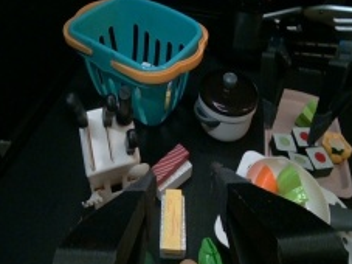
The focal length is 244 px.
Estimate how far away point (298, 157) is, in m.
0.459
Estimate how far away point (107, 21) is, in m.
0.576
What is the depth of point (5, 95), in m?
0.476
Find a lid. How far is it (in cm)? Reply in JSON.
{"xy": [230, 90], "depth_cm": 48.0}
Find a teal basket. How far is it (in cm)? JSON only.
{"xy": [135, 41], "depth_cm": 62.4}
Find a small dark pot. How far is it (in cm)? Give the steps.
Position in the image: (228, 121)
Opposite edges: (197, 98), (253, 113)
Apparent span = sqrt((253 - 197)^2 + (113 - 98)^2) = 58 px
Real span ≈ 10.9 cm
Depth = focal length * real span / apparent span = 244 * 10.9 / 58 = 45.9 cm
